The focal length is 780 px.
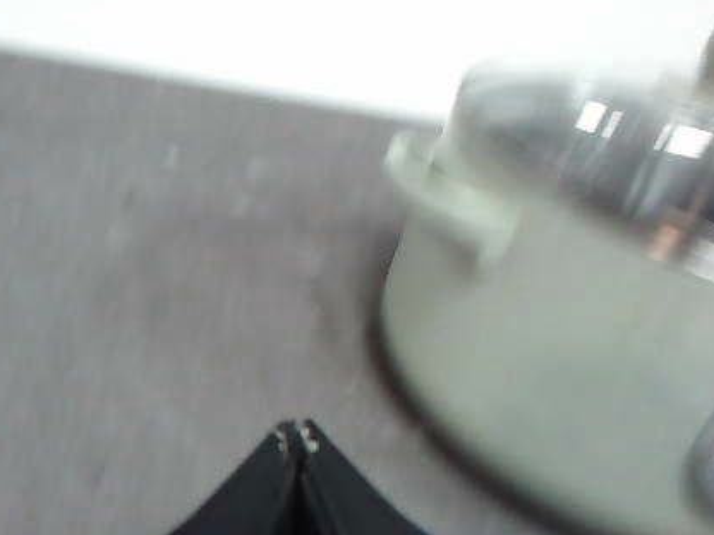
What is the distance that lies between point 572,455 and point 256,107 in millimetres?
532

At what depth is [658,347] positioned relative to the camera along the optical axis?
0.282 meters

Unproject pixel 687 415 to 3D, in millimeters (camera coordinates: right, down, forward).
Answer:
(117, 53, 287)

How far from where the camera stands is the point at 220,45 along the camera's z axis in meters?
0.759

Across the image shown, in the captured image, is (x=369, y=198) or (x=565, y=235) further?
(x=369, y=198)

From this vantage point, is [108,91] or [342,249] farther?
[108,91]

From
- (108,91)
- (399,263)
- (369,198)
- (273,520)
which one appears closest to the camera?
(273,520)

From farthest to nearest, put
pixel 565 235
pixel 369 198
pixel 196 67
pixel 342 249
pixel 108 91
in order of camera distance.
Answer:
pixel 196 67, pixel 108 91, pixel 369 198, pixel 342 249, pixel 565 235

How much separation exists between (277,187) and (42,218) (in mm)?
188

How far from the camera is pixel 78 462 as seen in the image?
0.303 metres

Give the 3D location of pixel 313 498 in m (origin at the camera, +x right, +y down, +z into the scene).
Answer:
(-0.006, 0.030, 0.101)

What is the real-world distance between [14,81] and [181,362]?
0.405 meters

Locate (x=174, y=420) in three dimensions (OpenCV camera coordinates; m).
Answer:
(-0.081, 0.068, 0.337)

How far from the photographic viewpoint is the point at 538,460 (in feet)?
1.043

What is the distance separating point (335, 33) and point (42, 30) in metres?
0.279

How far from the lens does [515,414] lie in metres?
0.319

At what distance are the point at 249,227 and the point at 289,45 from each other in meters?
0.317

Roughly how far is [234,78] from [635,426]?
58.9 centimetres

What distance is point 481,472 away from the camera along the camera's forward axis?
1.184 feet

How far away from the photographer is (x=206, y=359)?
38.2cm

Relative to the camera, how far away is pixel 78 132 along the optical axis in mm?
595

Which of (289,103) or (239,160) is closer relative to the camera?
(239,160)

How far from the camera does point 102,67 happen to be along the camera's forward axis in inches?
29.15
